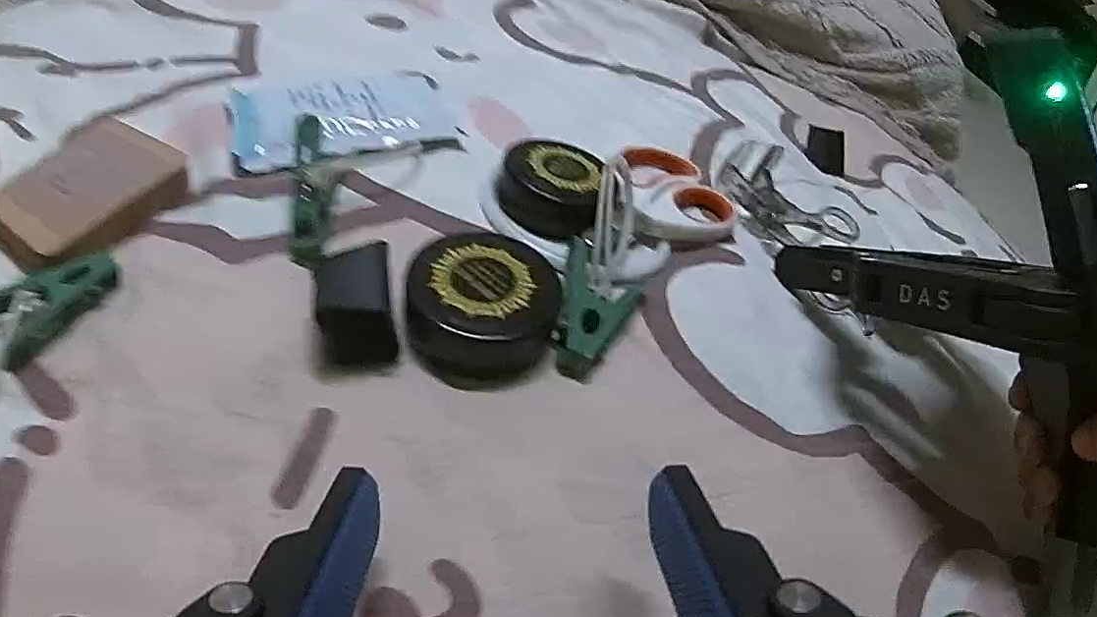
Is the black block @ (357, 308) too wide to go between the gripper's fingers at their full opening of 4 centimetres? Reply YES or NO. NO.
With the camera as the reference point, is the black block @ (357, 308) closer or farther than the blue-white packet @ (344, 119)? closer
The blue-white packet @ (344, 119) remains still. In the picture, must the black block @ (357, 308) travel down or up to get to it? up
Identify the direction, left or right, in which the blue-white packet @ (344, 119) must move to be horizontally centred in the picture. right
